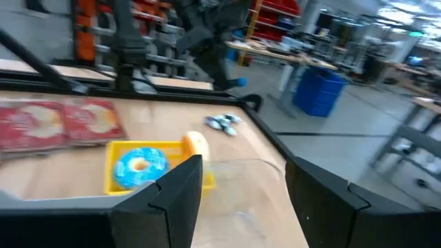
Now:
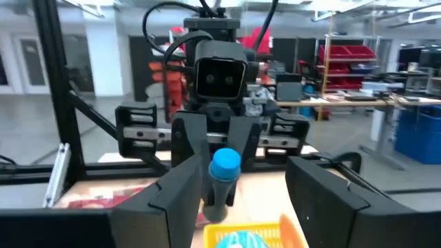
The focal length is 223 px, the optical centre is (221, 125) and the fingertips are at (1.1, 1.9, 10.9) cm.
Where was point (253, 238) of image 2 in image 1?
[157, 154]
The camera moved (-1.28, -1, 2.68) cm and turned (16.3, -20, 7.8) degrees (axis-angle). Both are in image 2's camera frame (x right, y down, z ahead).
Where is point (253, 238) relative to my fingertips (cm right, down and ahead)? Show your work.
Match in image 1: (157, 154)
Lens distortion: small, but there's too little parallax to triangulate reliably
Estimated depth ≈ 30.9 cm
Right of the camera ≈ 4.5 cm
Down from the camera ≈ 15.9 cm
Offset = (right, down, depth) - fingertips = (4.5, 15.9, 30.9) - (1.1, 1.9, 10.9) = (3.4, 14.0, 20.0) cm
Would closing now pinch that exact spot? no
